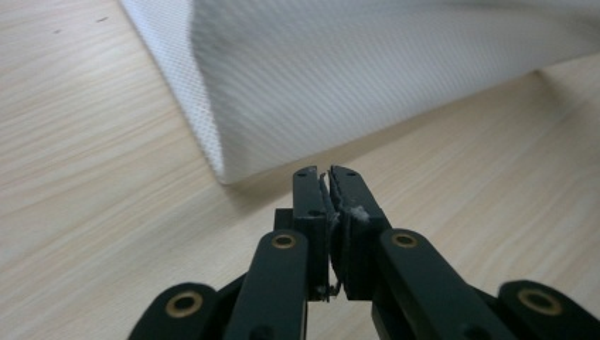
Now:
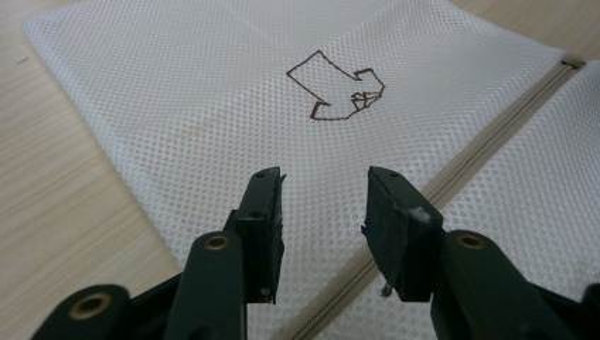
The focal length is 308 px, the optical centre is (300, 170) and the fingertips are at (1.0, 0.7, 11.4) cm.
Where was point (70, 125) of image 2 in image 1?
[149, 81]
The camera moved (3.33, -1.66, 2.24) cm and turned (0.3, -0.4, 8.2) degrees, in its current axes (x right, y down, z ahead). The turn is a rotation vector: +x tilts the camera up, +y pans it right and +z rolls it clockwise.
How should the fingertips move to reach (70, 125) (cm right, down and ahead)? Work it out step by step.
In image 1: (149, 81)
Lens distortion: small
Without the rotation = (149, 81) rotated by (-0.3, 0.4, -8.2) degrees = (141, 105)
Disparity in x = 141 - 70 = 71 px
Pixels from centre = 141 - 300 = -159 px
Depth = (focal length * move right - pixels from centre * move ahead) / disparity = (308 * 3.33 - (-159) * 2.24) / 71 = (1025.64 - (-356.16)) / 71 = 1381.8 / 71 = 19.5 cm
Right of the camera ≈ -14.7 cm
Down from the camera ≈ -2.9 cm
From the fingertips = (right, down, depth) - fingertips = (-14.7, -2.9, 19.5) - (1.0, 0.7, 11.4) = (-15.7, -3.6, 8.1) cm
Between the fingers? no
